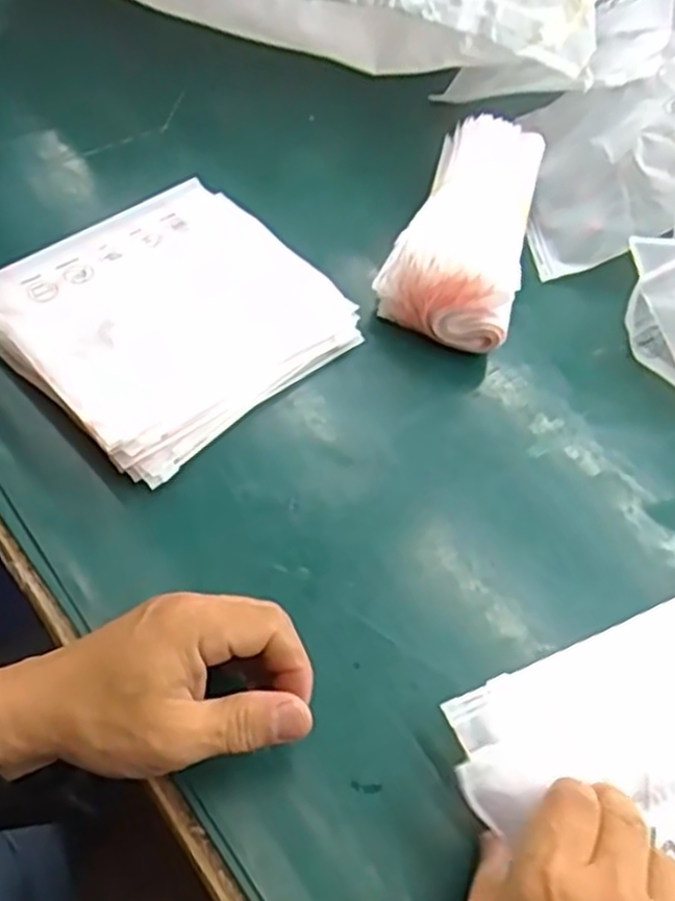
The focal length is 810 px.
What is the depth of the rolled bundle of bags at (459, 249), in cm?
57.5
